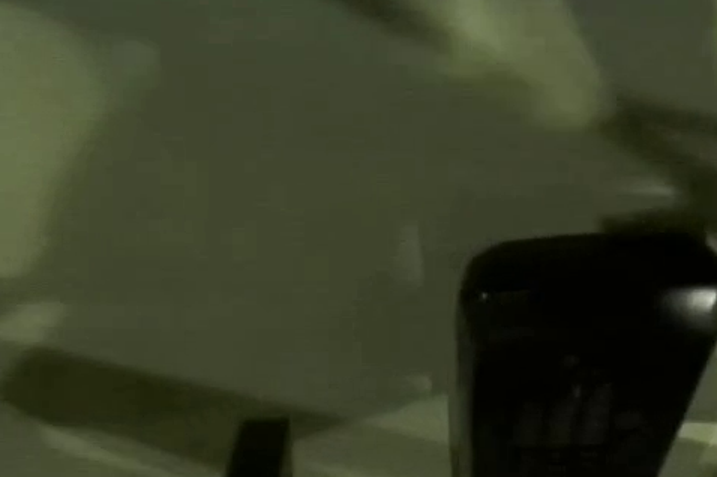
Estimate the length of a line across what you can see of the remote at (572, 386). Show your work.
Actual size ~ 5.1 cm
Edge pixels: (455, 383), (694, 391)
Size in the image = sqrt((694 - 455)**2 + (391 - 383)**2) = 239 px
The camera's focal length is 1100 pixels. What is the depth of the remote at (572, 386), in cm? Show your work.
Distance from the camera = focal length * actual size / size in the image = 1100 * 5.1 / 239 = 23.5 cm
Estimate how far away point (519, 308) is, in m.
0.211
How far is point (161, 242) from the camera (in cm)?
21.6
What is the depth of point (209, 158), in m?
0.192
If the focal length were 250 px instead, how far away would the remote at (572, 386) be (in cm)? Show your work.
Distance from the camera = focal length * actual size / size in the image = 250 * 5.1 / 239 = 5.3 cm
